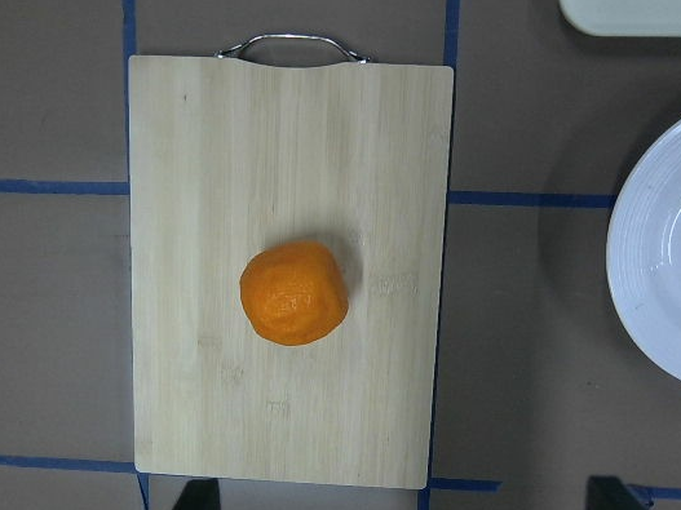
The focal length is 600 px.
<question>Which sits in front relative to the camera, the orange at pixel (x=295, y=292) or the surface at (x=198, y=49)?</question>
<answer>The orange at pixel (x=295, y=292)</answer>
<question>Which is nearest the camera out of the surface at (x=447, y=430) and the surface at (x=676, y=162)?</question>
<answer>The surface at (x=676, y=162)</answer>
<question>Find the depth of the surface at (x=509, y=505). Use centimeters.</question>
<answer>49.2 cm</answer>
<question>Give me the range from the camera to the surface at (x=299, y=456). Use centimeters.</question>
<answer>48.9 cm</answer>
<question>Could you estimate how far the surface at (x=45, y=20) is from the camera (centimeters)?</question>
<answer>46.9 cm</answer>
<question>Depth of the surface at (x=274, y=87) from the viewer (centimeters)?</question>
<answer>45.7 cm</answer>
